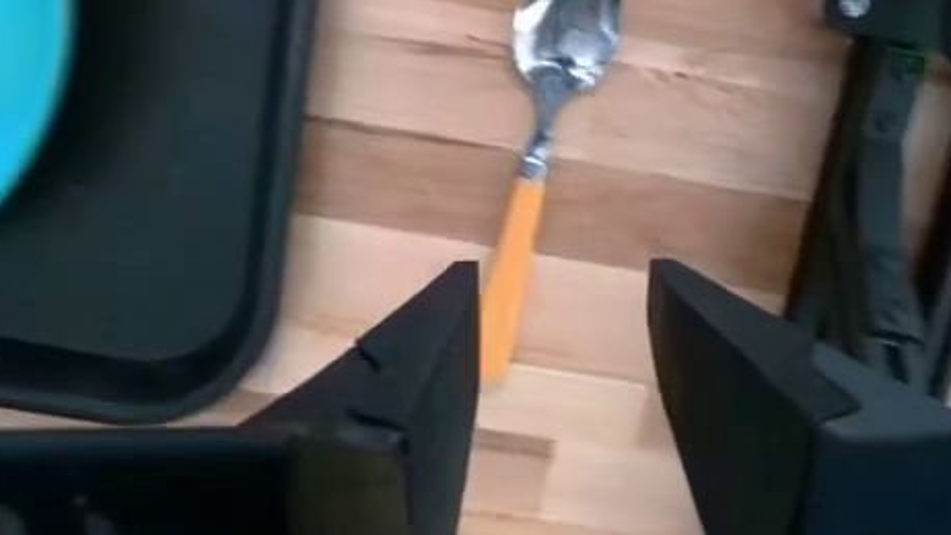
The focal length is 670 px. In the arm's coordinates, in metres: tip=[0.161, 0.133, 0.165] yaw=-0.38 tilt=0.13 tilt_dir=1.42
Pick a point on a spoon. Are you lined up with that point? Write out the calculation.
Spoon: at (546, 110)
Spot straight below the gripper: (547, 120)
Gap right in the picture ≈ 0.000 m
Gap up in the picture ≈ 0.005 m
Picture right, in the arm's axes = (cos(yaw), sin(yaw)) = (cos(-0.38), sin(-0.38)) = (0.929, -0.371)
Picture up, in the arm's axes = (-sin(yaw), cos(yaw)) = (0.371, 0.929)
Move = gap right * picture right + gap up * picture up = 0.000 * (0.929, -0.371) + 0.005 * (0.371, 0.929) = (0.002, 0.005) m
Target = tip + move = (0.161, 0.133) + (0.002, 0.005) = (0.163, 0.138) m
Distance to move = sqrt(0.002^2 + 0.005^2) = 0.005 m
Lined up (within 0.02 m)? 0.005 < 0.02, so yes
